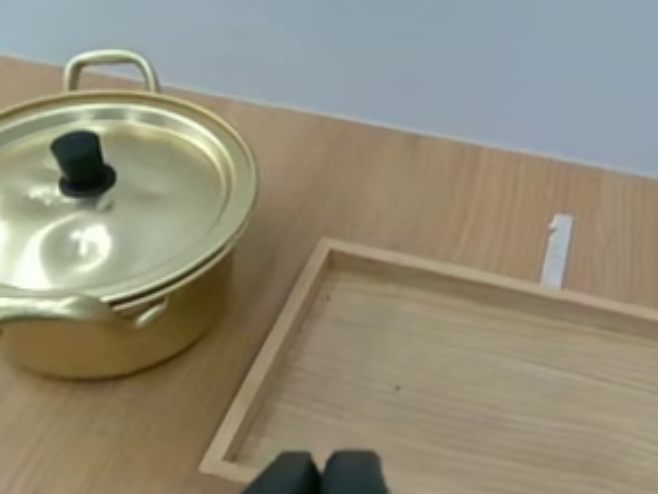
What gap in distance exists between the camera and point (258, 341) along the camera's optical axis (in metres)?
0.468

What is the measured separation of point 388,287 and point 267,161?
149mm

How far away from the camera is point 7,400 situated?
0.444m

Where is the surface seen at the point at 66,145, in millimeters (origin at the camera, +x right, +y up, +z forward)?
(-123, 48, 430)

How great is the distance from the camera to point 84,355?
42.6 cm

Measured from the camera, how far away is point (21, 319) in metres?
0.361

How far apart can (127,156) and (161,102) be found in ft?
0.171

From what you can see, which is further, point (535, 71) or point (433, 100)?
point (433, 100)

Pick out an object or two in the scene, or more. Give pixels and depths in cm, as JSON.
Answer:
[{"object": "pot", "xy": [82, 235], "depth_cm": 42.1}]

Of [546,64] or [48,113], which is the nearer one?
[48,113]

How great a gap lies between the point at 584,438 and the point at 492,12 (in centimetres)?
26.7

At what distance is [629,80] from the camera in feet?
1.733

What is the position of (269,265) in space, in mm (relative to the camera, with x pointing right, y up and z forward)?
(-33, -10, 512)

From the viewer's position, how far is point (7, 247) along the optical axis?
42.0 cm

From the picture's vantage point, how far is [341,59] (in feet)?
1.933

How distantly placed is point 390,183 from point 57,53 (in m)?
0.278

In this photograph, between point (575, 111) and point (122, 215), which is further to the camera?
point (575, 111)

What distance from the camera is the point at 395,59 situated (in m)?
0.575
